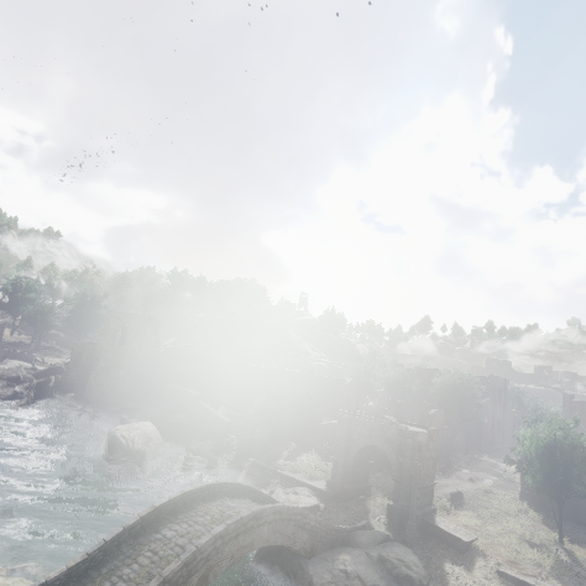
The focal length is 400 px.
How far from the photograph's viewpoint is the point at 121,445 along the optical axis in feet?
113

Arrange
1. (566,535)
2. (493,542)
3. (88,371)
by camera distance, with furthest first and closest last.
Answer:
(88,371) > (566,535) > (493,542)

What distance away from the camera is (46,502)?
27.5m

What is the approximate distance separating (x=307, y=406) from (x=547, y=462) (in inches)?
995

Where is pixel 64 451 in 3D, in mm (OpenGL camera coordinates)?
(-20585, -14578, -37955)

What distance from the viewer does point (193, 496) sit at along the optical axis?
1991cm

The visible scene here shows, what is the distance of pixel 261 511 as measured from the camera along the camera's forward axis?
18.1 metres

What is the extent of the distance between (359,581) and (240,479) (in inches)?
625

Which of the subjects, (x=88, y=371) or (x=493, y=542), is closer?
(x=493, y=542)

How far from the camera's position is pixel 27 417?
148 ft

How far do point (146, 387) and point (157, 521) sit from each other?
37.2 m

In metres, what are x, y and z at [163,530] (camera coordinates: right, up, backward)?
(-5.49, -10.33, -17.79)

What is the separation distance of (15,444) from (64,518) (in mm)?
16273

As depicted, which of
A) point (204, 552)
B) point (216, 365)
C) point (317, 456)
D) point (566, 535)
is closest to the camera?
point (204, 552)

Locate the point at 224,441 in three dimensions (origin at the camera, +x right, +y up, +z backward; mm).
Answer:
(-6693, -15033, -40548)

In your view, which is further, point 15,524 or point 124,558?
point 15,524

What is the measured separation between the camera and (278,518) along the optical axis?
19.0 meters

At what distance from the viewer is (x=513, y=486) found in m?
43.3

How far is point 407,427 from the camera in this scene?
94.5ft

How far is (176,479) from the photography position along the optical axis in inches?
1331

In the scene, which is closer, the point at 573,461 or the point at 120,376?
the point at 573,461

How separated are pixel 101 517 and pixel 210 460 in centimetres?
1110

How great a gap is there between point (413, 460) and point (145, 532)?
1803cm
